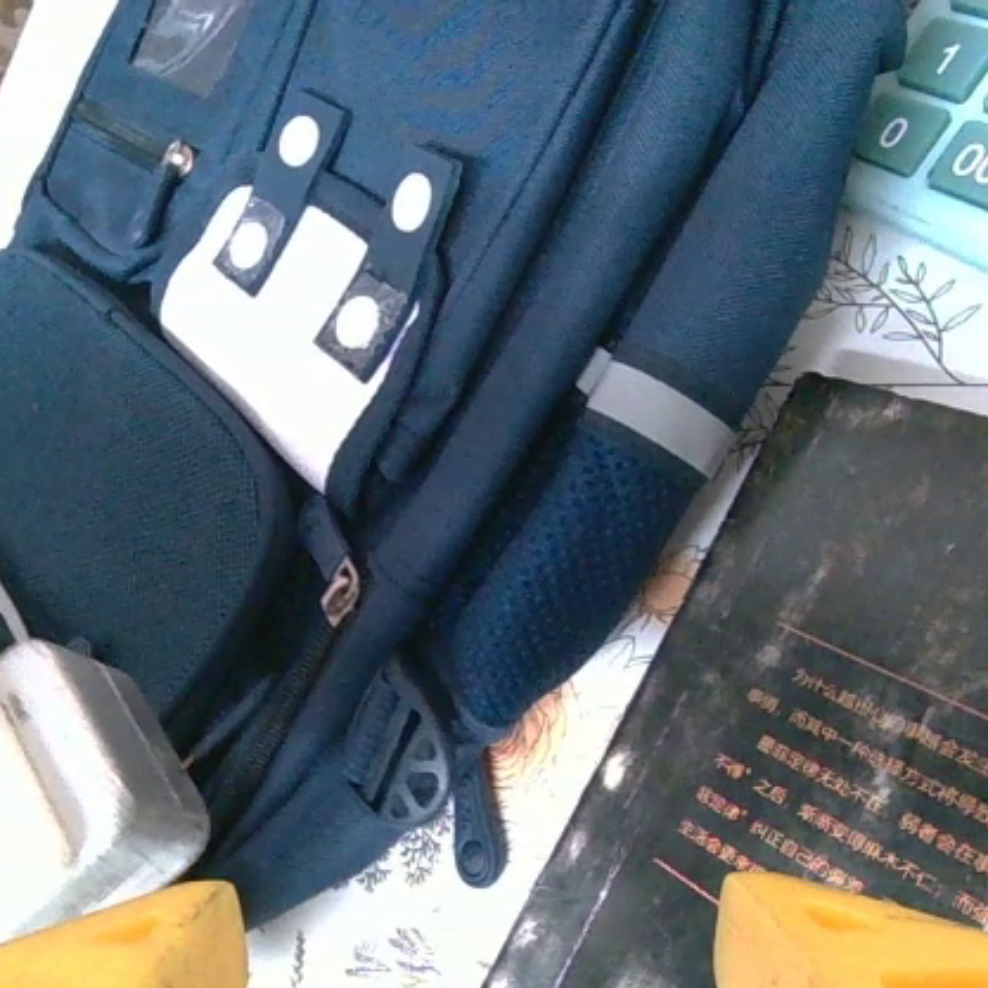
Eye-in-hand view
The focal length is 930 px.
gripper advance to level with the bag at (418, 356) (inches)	6
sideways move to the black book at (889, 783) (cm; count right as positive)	7
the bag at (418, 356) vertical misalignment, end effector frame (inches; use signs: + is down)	-1
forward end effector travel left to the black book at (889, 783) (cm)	6
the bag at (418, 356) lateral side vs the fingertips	left
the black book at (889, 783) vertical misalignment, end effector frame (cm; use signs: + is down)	3
